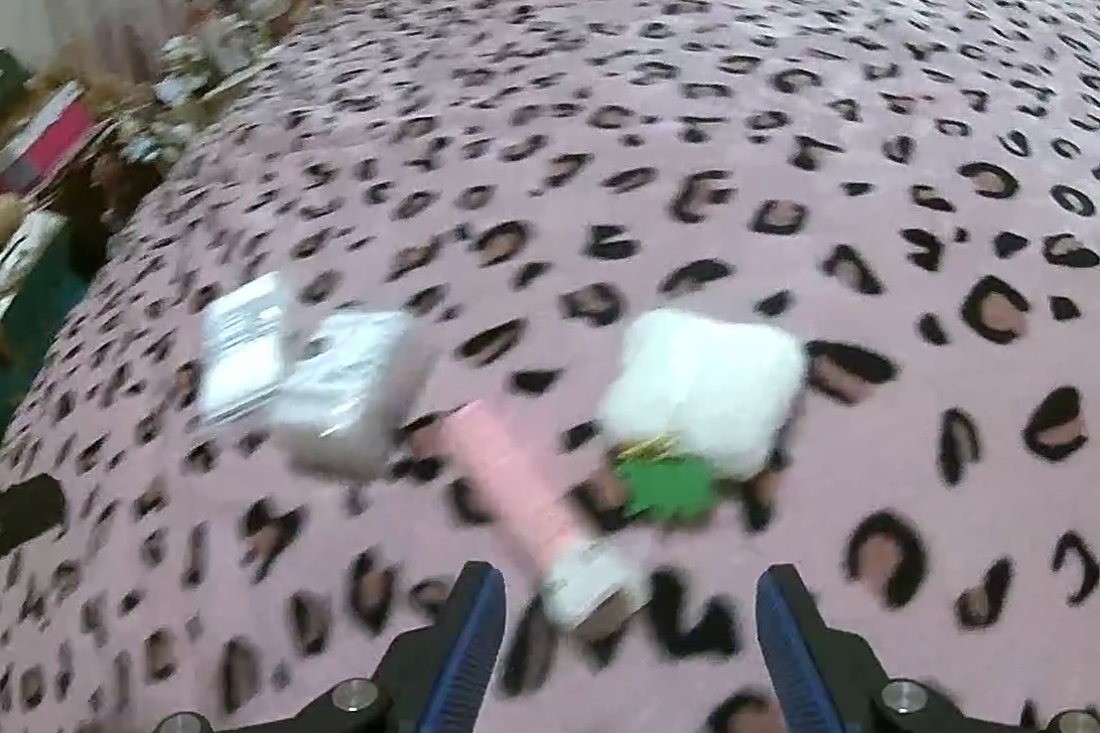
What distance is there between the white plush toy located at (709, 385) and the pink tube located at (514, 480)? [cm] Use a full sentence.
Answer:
The 3D distance between the white plush toy located at (709, 385) and the pink tube located at (514, 480) comes to 8cm.
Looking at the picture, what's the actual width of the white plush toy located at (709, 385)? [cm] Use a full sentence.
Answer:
Measured across, the white plush toy located at (709, 385) comes to 7cm.
